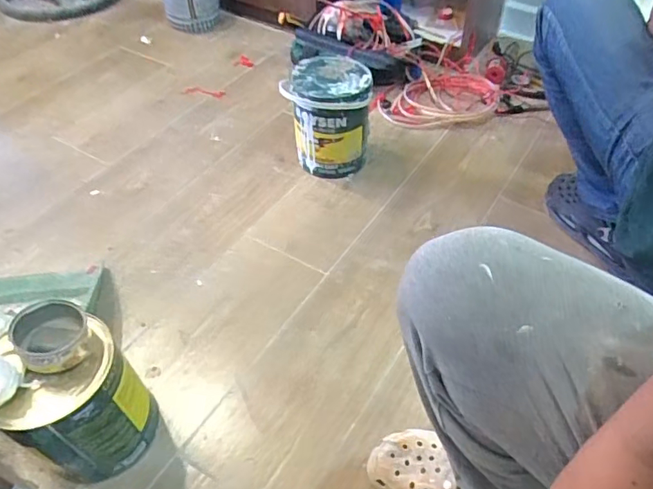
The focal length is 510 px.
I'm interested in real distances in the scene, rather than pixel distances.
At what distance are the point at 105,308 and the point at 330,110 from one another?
0.570 meters

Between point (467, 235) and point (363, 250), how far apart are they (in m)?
0.620

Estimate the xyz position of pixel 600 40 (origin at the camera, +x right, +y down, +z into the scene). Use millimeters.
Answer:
(397, -295, 724)

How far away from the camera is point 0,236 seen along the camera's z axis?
1094mm

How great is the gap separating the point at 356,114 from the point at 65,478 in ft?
2.663

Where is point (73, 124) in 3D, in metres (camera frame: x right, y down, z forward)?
(-0.653, -0.310, 1.382)

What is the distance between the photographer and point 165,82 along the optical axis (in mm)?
1383

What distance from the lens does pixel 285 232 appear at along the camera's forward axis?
1.051m

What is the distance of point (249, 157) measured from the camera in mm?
1177

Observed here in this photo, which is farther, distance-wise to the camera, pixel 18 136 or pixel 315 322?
pixel 18 136

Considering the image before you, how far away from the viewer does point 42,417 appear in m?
0.603

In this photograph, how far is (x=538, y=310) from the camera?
0.359m

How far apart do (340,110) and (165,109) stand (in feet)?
1.914

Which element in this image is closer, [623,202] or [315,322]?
[623,202]

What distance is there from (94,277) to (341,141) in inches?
22.06

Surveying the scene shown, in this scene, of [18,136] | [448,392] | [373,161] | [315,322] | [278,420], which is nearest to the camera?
[448,392]

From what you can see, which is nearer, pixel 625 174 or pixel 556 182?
pixel 625 174

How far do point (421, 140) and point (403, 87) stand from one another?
17.1cm

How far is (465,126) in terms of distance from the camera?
1.276 meters

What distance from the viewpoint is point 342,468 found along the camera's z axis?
75.1cm

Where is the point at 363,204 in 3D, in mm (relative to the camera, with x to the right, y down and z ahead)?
(82, -89, 1121)

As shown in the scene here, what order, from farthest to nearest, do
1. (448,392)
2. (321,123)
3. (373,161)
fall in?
(373,161) > (321,123) > (448,392)

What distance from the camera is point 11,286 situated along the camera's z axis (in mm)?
983
